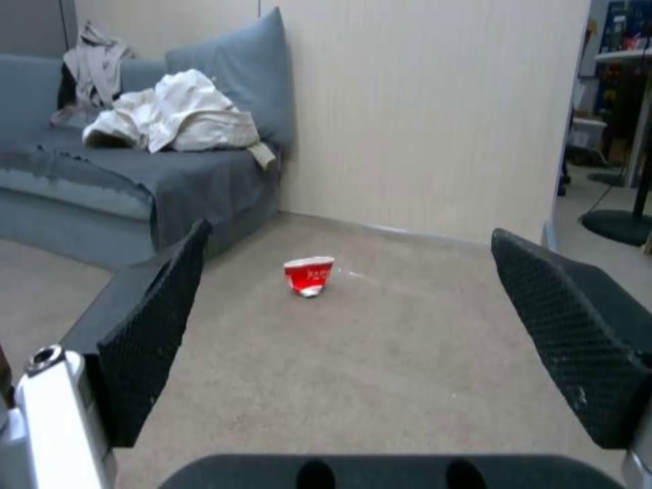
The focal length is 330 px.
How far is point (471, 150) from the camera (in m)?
1.329
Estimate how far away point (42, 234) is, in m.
1.277
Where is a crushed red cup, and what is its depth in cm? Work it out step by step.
Pixel: (306, 274)
Edge pixels: (288, 281), (329, 274)
Apparent size = sqrt((329 - 288)^2 + (281 - 274)^2) = 42 px
Physical size: about 13.3 cm
Distance from the camera = focal length * physical size / apparent size = 330 * 13.3 / 42 = 104.5 cm
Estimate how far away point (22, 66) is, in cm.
162.9
